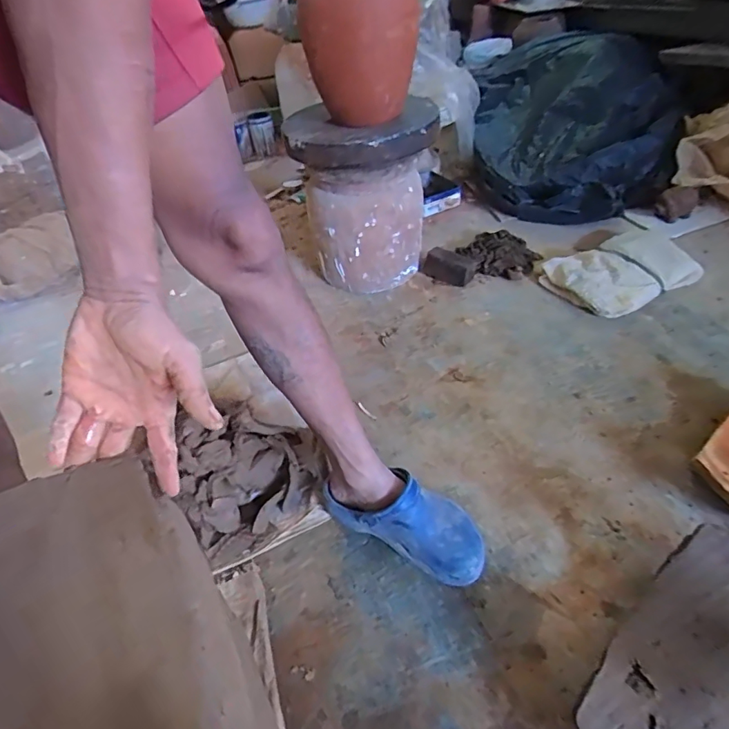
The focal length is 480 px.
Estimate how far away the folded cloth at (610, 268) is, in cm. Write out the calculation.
Edge pixels: (538, 282), (702, 269)
Real span ≈ 39.3 cm
Span in pixels = √((702 - 538)² + (282 - 269)²) = 165 px
Depth = focal length × real span / span in pixels = 480 × 39.3 / 165 = 114.3 cm
